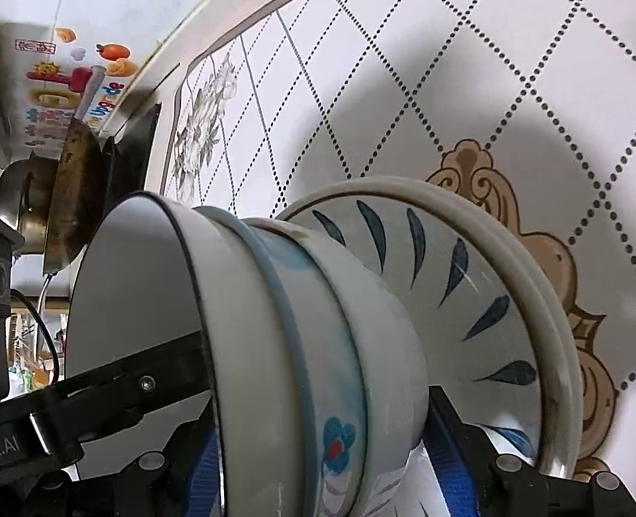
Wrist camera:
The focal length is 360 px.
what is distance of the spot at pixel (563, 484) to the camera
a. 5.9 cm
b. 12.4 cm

a

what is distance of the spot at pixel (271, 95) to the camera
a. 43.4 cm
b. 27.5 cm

b

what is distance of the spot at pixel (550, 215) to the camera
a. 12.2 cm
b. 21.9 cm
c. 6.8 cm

a

